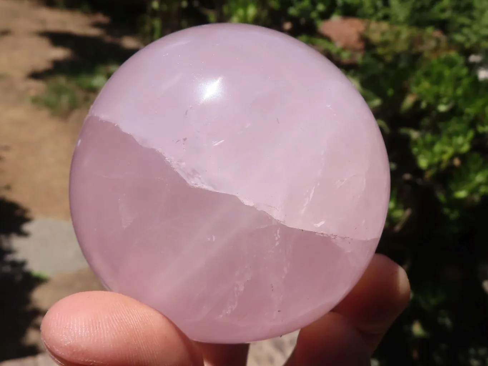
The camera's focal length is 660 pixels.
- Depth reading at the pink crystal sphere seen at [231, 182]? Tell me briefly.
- 5 inches or so.
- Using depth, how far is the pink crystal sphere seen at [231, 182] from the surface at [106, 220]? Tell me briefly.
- The distance is about 1 inch.
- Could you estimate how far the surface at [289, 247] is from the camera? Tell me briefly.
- Close to 5 inches.
